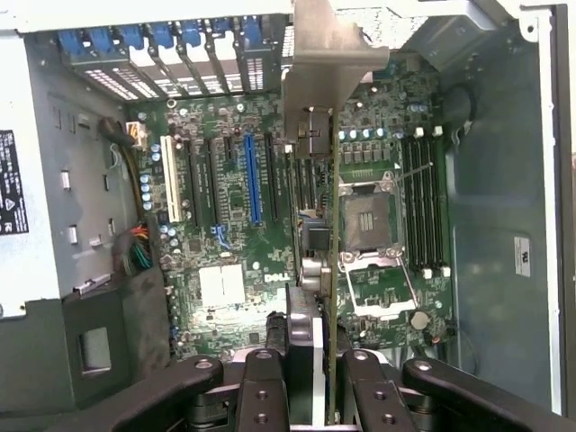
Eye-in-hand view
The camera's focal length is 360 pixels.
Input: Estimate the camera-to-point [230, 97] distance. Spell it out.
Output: Thirty-six centimetres
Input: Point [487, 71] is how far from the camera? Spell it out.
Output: Twenty-nine centimetres
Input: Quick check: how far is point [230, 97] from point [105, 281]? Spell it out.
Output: Twenty-one centimetres
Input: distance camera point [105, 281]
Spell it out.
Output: Twenty-eight centimetres
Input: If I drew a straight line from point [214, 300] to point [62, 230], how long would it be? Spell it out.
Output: Seventeen centimetres
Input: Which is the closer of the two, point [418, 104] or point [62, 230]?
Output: Point [62, 230]
